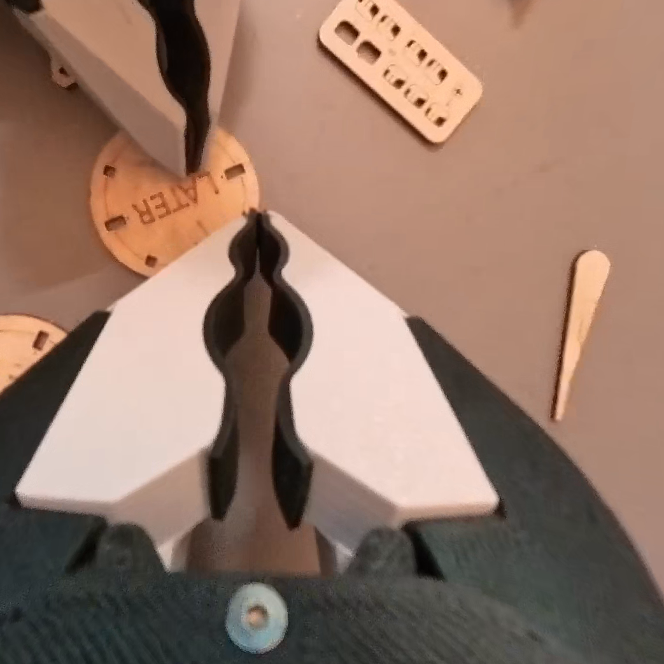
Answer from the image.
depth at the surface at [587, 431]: 20.5 cm.
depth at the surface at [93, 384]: 7.7 cm.
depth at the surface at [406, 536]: 6.6 cm.
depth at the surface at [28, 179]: 14.2 cm.
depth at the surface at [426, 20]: 16.0 cm.
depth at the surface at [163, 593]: 5.4 cm.
